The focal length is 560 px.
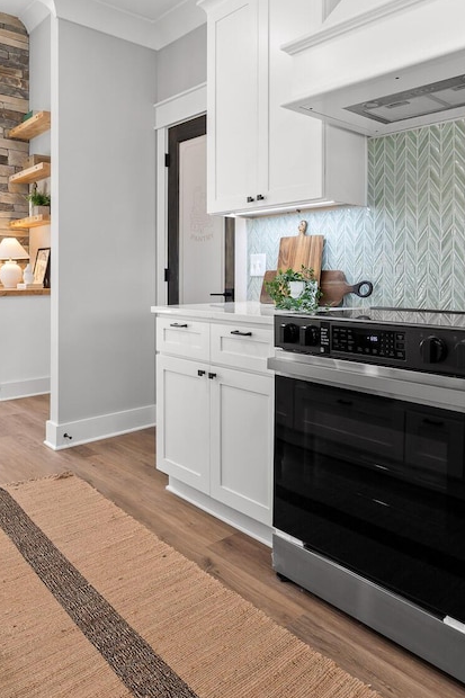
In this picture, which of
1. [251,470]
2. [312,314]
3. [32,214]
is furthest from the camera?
[32,214]

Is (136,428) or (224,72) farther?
(136,428)

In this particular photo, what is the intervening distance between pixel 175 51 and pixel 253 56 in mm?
1427

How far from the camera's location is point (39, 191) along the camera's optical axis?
545cm

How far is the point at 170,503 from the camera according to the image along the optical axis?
2.84 metres

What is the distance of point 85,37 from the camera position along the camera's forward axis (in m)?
3.48

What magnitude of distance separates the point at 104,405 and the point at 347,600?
2.35m

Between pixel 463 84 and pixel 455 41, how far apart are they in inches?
11.7

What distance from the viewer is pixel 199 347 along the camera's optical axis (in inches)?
103

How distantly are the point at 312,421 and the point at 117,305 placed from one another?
226cm

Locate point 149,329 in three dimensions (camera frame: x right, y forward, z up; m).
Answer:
(-0.60, 4.08, 0.16)

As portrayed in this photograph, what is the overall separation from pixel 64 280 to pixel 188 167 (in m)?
1.11

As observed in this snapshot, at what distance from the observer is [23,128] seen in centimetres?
513

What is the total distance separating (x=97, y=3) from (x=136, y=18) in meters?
0.30

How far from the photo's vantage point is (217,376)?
99.0 inches

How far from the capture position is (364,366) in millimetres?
1780

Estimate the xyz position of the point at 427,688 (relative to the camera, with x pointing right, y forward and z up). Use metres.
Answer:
(0.53, 1.66, -0.91)

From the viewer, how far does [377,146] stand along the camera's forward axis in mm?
2412

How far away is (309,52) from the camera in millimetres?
1950

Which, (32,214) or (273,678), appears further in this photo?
(32,214)

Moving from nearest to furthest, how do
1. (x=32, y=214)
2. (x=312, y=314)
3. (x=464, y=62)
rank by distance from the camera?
(x=464, y=62) → (x=312, y=314) → (x=32, y=214)

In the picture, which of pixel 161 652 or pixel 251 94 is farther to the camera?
pixel 251 94

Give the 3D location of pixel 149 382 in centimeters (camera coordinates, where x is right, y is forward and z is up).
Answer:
(-59, 411, -22)
